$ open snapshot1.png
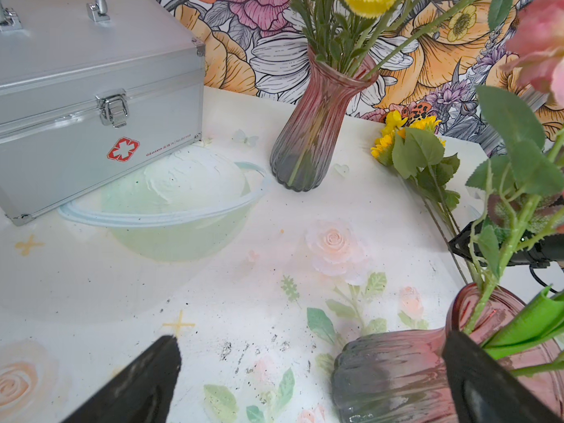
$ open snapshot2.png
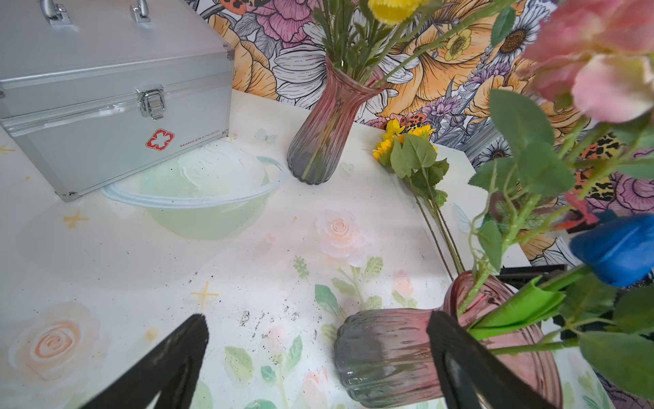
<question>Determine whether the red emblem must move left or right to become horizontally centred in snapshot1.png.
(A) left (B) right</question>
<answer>(B) right</answer>
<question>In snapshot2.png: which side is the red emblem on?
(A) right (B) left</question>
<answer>(B) left</answer>
